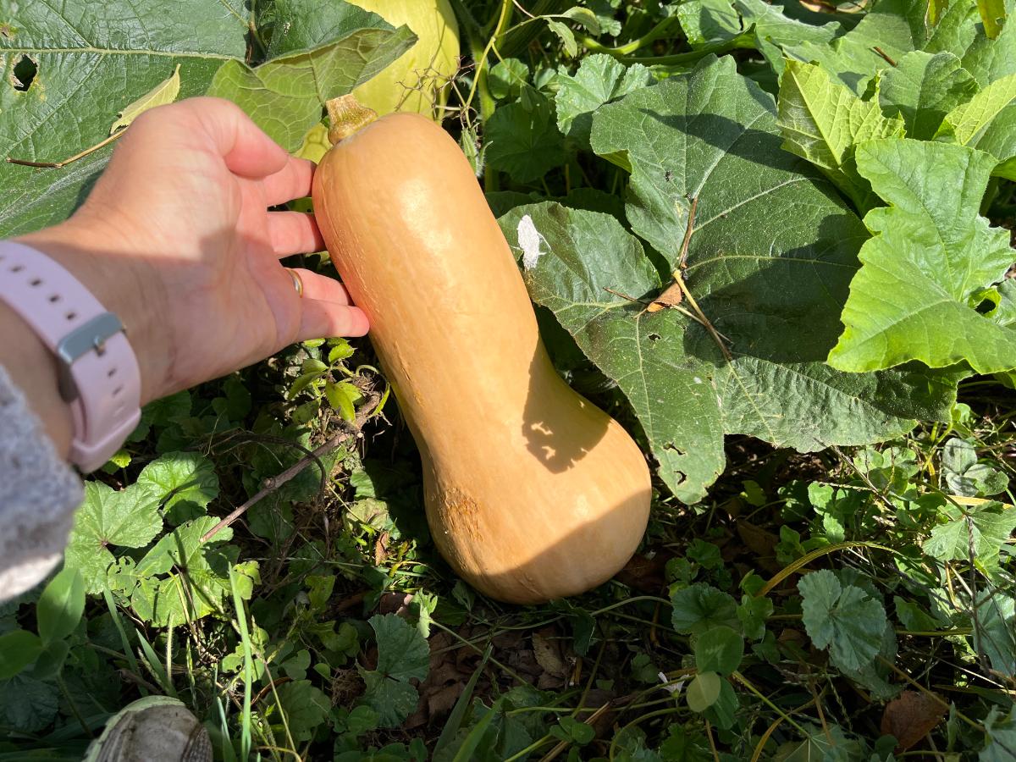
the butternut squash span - 0.277 metres
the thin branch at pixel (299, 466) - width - 0.006 metres
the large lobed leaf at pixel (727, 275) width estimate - 0.211 metres
